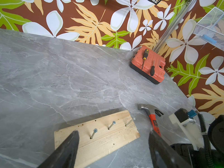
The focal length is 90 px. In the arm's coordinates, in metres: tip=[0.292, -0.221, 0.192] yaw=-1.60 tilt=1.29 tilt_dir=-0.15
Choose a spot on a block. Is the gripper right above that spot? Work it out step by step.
Block: pixel (103, 137)
Going straight down, the gripper lands at: (85, 160)
Error right in the picture ≈ 0.033 m
Error up in the picture ≈ 0.043 m
Picture right, in the arm's axes = (cos(yaw), sin(yaw)) = (cos(-1.60), sin(-1.60)) = (-0.029, -1.000)
Picture up, in the arm's axes = (-sin(yaw), cos(yaw)) = (1.000, -0.029)
Move = error right * picture right + error up * picture up = 0.033 * (-0.029, -1.000) + 0.043 * (1.000, -0.029) = (0.042, -0.034) m
Target = tip + move = (0.292, -0.221) + (0.042, -0.034) = (0.334, -0.255) m
Distance to move = sqrt(0.042^2 + (-0.034)^2) = 0.054 m
Lined up (within 0.02 m)? 0.054 >= 0.02, so no
